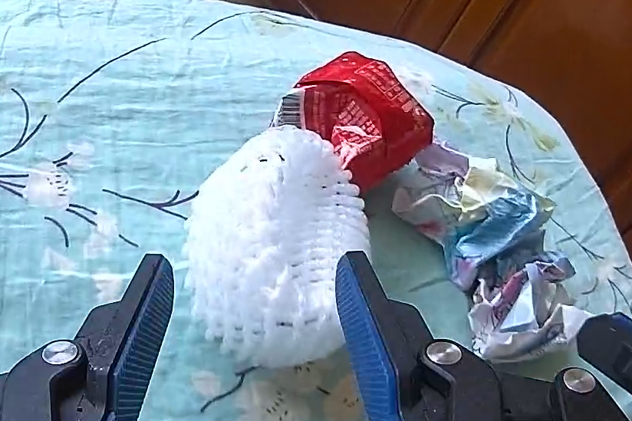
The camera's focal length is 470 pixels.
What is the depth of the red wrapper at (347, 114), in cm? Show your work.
Actual size ≈ 5.9 cm
Endpoints: (311, 72), (395, 170)
Size in the image = √((395 − 311)² + (170 − 72)²) = 129 px
Depth = focal length × actual size ÷ size in the image = 470 × 5.9 ÷ 129 = 21.5 cm
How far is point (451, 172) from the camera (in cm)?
21.1
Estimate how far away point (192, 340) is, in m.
0.159
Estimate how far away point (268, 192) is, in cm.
14.8
